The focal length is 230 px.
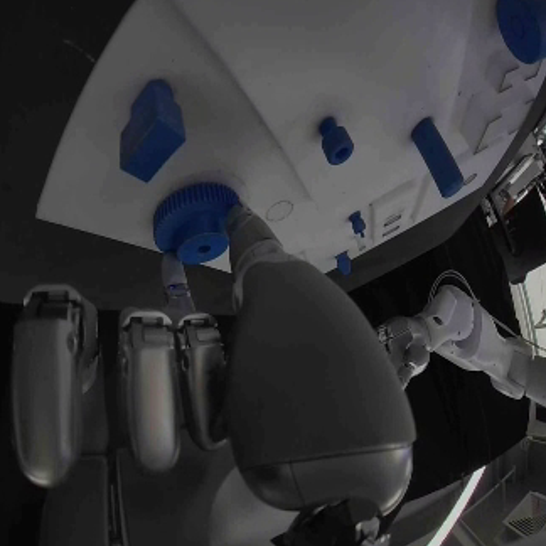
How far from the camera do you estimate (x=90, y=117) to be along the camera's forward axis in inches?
2.37

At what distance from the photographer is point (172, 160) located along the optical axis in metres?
0.097

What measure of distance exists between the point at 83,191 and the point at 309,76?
0.110 metres

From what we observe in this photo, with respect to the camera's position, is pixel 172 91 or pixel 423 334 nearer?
pixel 172 91

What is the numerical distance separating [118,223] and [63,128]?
2.36 inches

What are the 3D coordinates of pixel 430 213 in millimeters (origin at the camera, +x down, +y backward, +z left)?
(-76, -312, -250)

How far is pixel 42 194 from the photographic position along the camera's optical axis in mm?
71

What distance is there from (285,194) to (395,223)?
7.34 inches

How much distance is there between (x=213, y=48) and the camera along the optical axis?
5.4 cm

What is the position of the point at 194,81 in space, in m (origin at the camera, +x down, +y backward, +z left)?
(-0.059, -0.071, 0.027)

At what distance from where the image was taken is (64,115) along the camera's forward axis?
5.6 centimetres

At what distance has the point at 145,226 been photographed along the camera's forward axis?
0.128 metres

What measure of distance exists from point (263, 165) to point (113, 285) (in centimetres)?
16.6

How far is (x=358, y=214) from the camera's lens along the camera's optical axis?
226 mm

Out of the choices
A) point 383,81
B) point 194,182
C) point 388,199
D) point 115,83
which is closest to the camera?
point 115,83

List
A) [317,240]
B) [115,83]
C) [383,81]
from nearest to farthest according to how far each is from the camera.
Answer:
[115,83], [383,81], [317,240]

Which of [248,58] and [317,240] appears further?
[317,240]

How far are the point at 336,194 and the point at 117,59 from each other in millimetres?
143

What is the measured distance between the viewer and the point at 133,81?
60 millimetres

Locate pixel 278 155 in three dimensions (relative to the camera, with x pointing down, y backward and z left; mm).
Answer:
(-53, -124, -5)

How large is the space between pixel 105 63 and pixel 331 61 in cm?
7.9

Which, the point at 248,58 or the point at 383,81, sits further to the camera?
the point at 383,81

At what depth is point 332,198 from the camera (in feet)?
0.526
